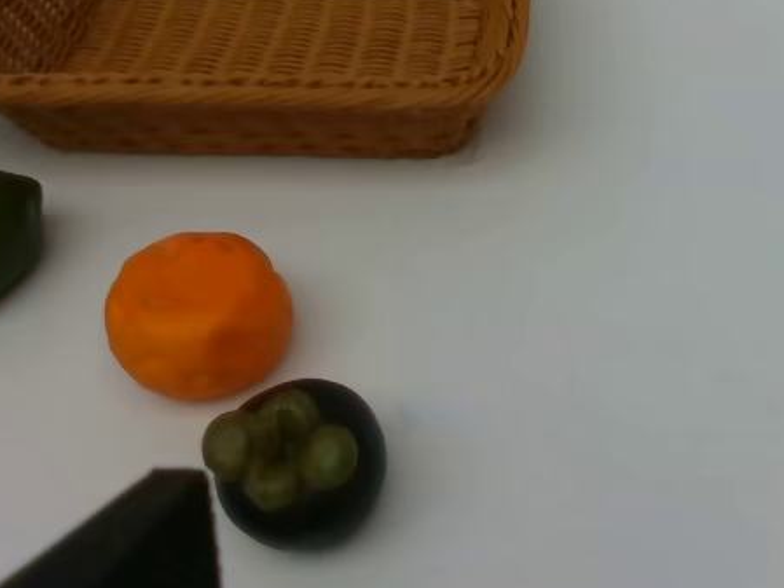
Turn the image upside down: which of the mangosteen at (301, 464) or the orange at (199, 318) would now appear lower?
the orange
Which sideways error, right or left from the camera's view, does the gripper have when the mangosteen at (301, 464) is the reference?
right
